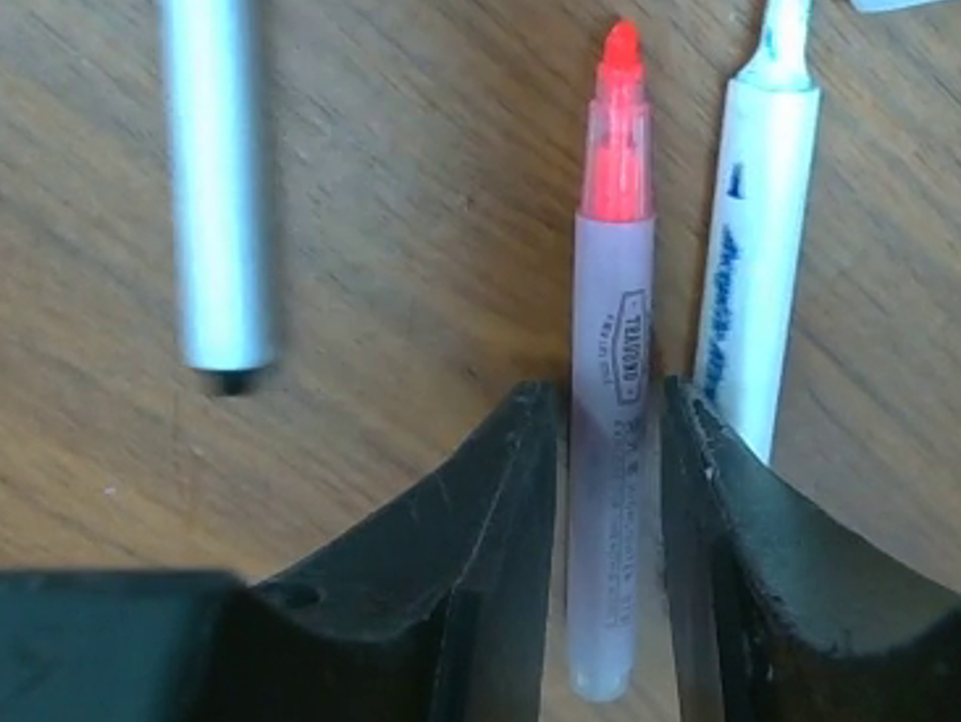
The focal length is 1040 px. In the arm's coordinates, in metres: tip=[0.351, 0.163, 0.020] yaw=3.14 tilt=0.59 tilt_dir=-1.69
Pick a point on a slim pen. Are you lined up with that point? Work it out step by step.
Slim pen: pixel (613, 224)
Going straight down, the gripper lands at: (604, 402)
Gap right in the picture ≈ 0.002 m
Gap up in the picture ≈ 0.026 m
Picture right, in the arm's axes = (cos(yaw), sin(yaw)) = (cos(3.14), sin(3.14)) = (-1.000, 0.002)
Picture up, in the arm's axes = (-sin(yaw), cos(yaw)) = (-0.002, -1.000)
Move = gap right · picture right + gap up · picture up = 0.002 · (-1.000, 0.002) + 0.026 · (-0.002, -1.000) = (-0.002, -0.026) m
New position = tip + move = (0.351, 0.163) + (-0.002, -0.026) = (0.349, 0.137) m
Length of the move = √((-0.002)² + (-0.026)²) = 0.026 m
Lined up (within 0.02 m)? 0.026 ≥ 0.02, so no
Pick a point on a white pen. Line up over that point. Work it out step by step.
White pen: pixel (770, 111)
Going straight down, the gripper lands at: (604, 402)
Gap right in the picture ≈ 0.023 m
Gap up in the picture ≈ 0.041 m
Picture right, in the arm's axes = (cos(yaw), sin(yaw)) = (cos(3.14), sin(3.14)) = (-1.000, 0.002)
Picture up, in the arm's axes = (-sin(yaw), cos(yaw)) = (-0.002, -1.000)
Move = gap right · picture right + gap up · picture up = 0.023 · (-1.000, 0.002) + 0.041 · (-0.002, -1.000) = (-0.023, -0.041) m
New position = tip + move = (0.351, 0.163) + (-0.023, -0.041) = (0.328, 0.122) m
Length of the move = √((-0.023)² + (-0.041)²) = 0.047 m
Lined up to begin with (within 0.02 m)? 0.047 ≥ 0.02, so no
